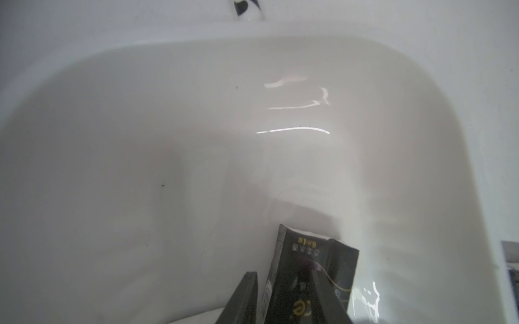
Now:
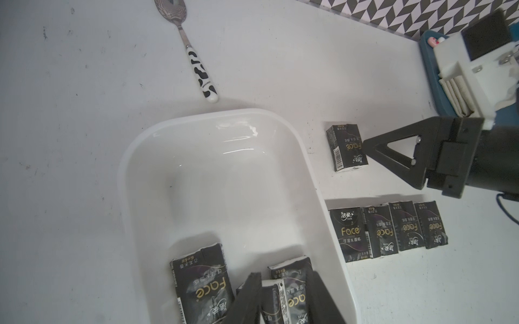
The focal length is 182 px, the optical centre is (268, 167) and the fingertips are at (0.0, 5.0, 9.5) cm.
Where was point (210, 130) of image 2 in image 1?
[235, 74]
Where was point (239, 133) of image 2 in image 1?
[298, 92]
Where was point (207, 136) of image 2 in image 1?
[230, 90]
